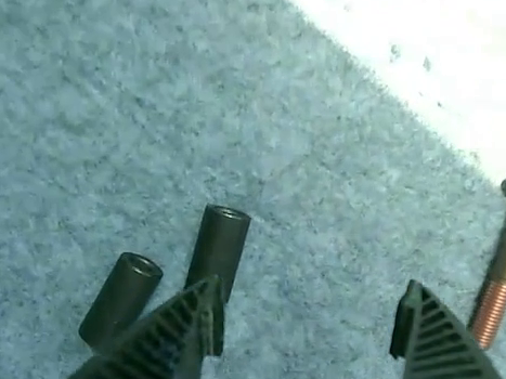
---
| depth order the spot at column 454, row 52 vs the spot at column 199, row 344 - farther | spot at column 454, row 52 |
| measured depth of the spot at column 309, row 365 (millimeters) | 193 |
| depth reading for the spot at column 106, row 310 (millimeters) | 180 |
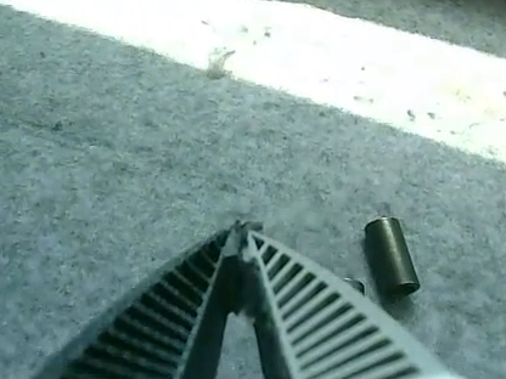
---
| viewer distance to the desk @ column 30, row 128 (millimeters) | 284 |
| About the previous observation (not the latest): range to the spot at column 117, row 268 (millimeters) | 181 |
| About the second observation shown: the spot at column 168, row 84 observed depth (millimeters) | 312 |
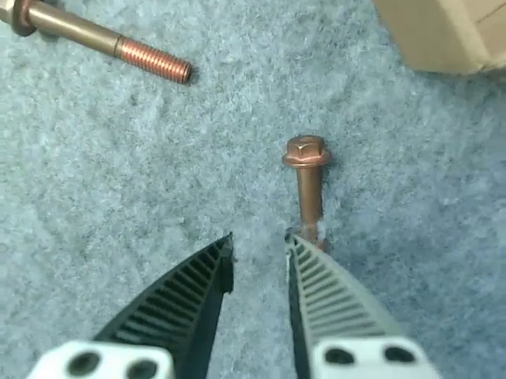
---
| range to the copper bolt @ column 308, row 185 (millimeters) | 150 |
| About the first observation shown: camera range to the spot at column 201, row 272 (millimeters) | 180 |
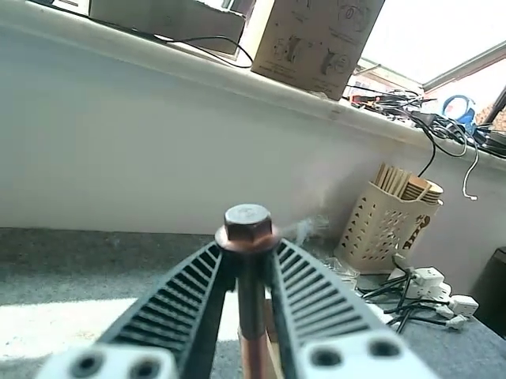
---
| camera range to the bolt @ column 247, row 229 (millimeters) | 114 |
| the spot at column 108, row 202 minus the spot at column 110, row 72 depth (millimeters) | 70 |
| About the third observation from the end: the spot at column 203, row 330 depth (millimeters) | 104 |
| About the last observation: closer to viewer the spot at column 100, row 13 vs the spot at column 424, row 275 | spot at column 100, row 13 |
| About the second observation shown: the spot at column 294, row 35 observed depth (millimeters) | 347 |
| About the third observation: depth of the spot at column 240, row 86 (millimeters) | 149 |
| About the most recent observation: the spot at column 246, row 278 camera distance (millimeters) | 116 |
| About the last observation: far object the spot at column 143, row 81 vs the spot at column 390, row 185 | spot at column 390, row 185 |
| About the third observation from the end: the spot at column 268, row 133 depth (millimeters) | 301 |
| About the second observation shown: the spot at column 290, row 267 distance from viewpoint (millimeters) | 115 |
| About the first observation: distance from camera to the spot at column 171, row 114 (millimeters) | 190 |
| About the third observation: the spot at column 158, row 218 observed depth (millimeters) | 170 |
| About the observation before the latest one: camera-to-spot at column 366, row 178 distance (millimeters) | 157 |
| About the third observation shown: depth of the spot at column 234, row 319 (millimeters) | 185 |
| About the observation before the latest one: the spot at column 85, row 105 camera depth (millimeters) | 157 |
